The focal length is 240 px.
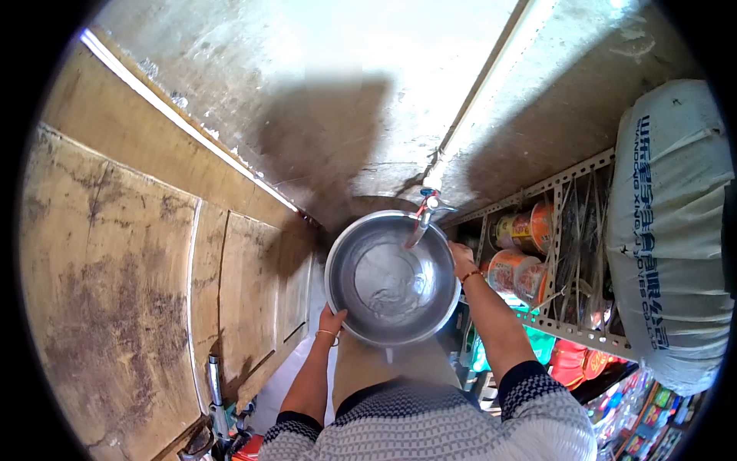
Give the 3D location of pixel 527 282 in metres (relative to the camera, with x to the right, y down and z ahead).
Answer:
(0.305, 0.088, 0.422)

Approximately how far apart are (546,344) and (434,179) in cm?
79.7

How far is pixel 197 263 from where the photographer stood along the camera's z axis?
0.31 m

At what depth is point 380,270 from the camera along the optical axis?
729 mm

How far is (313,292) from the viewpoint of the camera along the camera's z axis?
52.34 inches

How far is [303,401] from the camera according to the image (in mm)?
327

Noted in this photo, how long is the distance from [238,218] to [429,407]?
0.51 meters

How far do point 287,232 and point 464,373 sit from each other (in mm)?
828

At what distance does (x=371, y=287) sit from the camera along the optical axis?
0.71m

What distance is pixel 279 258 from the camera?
749 millimetres

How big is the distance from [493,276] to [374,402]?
1.372ft

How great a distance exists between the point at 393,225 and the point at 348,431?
23.64 inches

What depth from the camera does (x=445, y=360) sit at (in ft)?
1.81

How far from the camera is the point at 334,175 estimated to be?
1.940 feet

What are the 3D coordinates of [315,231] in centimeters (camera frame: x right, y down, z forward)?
(-31.5, -4.2, 110.4)

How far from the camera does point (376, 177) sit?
618 mm

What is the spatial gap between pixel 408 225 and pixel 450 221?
0.26 metres

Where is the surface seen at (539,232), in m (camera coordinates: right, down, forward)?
(0.363, -0.018, 0.455)
